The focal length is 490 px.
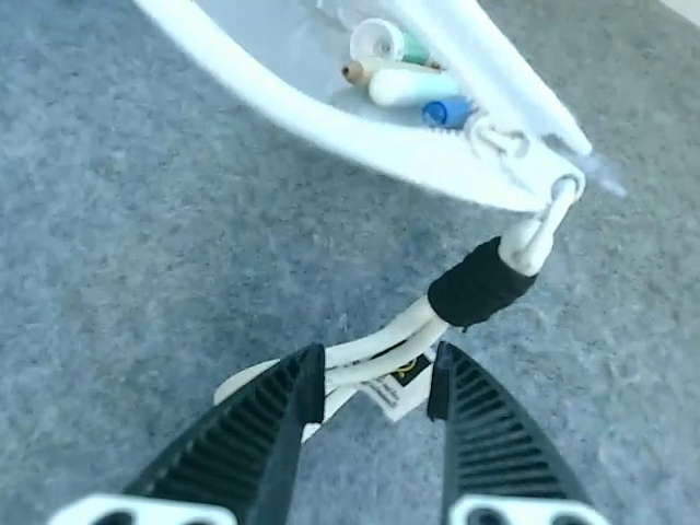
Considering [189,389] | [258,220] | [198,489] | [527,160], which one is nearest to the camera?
[198,489]

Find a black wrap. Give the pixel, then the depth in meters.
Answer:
(475,287), 0.131 meters

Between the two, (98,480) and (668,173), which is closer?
(98,480)

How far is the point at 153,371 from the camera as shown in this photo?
6.89 inches

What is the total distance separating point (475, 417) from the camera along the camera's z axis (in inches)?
3.89

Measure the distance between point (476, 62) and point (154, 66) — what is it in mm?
215

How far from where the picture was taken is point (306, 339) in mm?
188

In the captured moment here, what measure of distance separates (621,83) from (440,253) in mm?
183

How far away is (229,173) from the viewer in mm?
225

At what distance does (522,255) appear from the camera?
121 millimetres

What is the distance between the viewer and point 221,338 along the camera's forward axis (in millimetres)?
184

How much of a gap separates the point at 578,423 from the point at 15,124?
27.1 centimetres

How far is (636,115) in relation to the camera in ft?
0.944

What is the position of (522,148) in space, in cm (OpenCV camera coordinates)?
(3.3, -2.4, 10.4)

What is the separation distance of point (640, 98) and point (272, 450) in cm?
30.6

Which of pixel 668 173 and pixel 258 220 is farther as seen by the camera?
pixel 668 173

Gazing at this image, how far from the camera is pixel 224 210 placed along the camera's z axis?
8.42 inches

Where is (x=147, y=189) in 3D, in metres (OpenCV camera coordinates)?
(-0.093, -0.032, 0.214)
